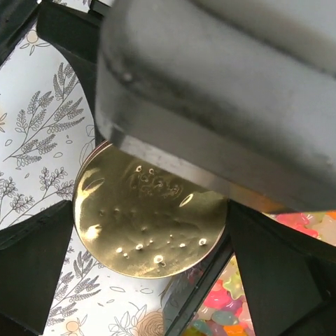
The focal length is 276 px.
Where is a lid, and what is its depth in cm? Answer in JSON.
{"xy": [145, 217], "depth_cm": 14.4}
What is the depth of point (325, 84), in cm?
2.9
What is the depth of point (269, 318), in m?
0.095
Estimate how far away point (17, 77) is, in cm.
18.8
